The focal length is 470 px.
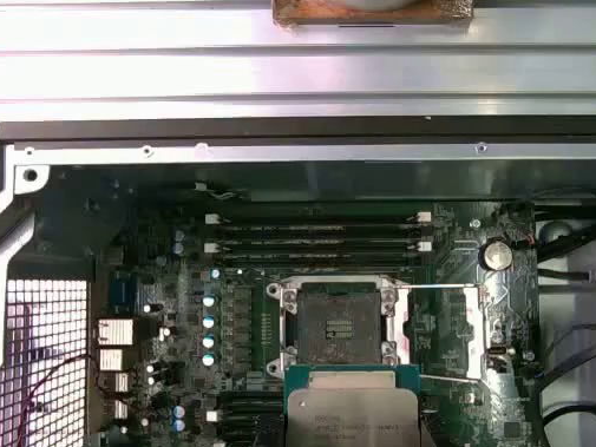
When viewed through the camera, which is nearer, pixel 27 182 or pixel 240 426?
pixel 27 182

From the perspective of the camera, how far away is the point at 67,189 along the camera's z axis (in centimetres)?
23.7

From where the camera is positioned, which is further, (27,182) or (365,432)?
(27,182)

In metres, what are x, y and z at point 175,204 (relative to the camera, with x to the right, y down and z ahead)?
(-0.088, -0.013, 0.345)

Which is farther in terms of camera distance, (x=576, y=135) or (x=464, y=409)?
(x=464, y=409)

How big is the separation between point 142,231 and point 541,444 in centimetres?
32.0

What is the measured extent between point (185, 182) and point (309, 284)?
0.363 feet

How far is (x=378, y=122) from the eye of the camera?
0.632 ft

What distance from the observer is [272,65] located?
0.371 metres

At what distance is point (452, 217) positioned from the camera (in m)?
0.334

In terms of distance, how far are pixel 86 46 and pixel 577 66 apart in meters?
0.383

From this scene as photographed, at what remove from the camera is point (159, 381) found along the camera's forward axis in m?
0.329

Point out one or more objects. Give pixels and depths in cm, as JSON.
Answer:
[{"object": "cpu cover", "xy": [475, 332], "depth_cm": 32.2}, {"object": "thin locking lever", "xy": [436, 376], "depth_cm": 32.0}]

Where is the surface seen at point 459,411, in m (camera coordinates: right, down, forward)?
(0.114, 0.132, 0.316)

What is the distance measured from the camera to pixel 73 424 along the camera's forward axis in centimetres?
28.5

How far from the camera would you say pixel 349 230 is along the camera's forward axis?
33.6 centimetres

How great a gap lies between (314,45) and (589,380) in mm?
327

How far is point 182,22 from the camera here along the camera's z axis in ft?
1.246
